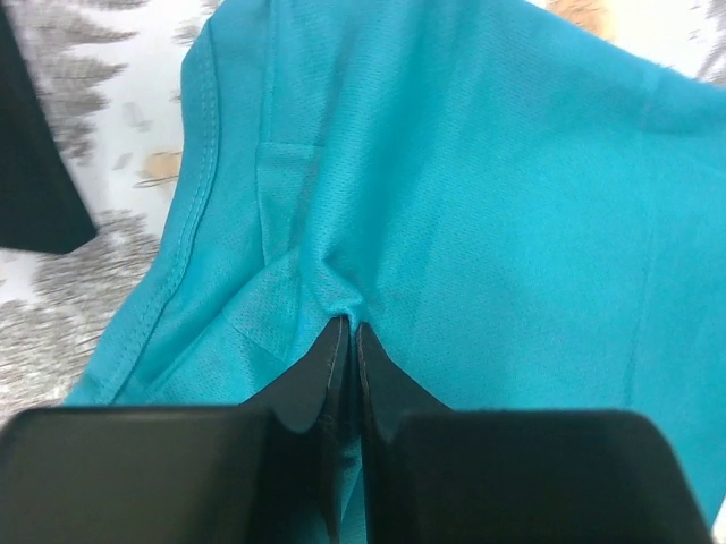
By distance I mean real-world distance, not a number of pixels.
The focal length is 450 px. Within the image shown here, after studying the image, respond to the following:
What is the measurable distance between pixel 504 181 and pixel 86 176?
155 millimetres

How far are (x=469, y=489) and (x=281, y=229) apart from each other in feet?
0.447

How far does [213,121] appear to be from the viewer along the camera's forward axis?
159mm

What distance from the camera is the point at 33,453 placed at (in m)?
0.031

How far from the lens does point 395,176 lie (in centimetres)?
15.6

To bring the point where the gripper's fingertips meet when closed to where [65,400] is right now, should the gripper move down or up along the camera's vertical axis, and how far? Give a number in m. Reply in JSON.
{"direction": "down", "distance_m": 0.027}

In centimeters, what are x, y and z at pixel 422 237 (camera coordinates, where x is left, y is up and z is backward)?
(-2.4, 1.4, -15.9)

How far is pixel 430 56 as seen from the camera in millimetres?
156

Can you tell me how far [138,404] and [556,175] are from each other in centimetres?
17.2

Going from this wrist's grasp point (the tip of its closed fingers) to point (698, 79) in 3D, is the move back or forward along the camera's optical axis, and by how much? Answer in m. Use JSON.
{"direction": "forward", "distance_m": 0.025}

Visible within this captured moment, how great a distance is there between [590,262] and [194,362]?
0.148 m

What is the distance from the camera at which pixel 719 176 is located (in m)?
0.165

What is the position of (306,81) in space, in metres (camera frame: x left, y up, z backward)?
(0.017, 0.069, -0.157)

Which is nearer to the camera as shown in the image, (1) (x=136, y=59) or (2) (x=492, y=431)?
(2) (x=492, y=431)

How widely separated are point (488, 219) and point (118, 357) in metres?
0.141

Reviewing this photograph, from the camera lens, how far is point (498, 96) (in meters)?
0.160

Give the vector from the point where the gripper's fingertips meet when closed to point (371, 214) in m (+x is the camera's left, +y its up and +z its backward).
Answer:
(-0.007, 0.039, -0.004)

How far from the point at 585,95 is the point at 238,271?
142 mm

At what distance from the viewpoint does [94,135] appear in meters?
0.165

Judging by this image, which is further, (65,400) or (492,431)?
(65,400)

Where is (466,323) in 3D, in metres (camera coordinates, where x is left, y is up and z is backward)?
(-0.041, -0.017, -0.161)

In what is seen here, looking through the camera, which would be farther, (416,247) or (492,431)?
(416,247)

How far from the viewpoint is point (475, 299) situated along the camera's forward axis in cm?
16.1

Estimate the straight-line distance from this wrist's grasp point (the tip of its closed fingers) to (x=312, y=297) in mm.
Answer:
17

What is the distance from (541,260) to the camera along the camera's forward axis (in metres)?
0.163
